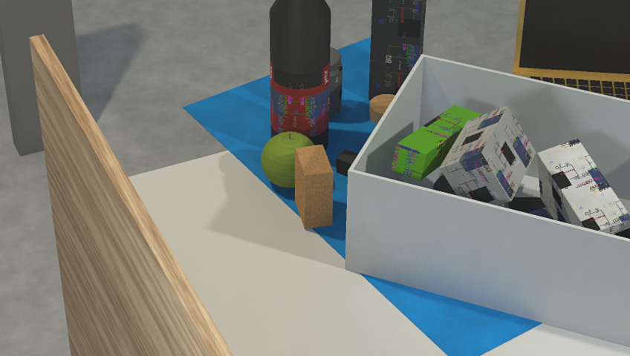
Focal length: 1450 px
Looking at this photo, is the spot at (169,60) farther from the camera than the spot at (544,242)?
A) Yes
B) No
A
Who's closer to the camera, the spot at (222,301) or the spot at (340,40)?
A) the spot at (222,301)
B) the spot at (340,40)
A
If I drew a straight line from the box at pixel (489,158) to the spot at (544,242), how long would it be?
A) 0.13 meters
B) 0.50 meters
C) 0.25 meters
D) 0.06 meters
A
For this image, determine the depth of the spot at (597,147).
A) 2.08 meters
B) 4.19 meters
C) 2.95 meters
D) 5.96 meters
A
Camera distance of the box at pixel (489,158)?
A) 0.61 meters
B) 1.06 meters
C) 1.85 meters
C
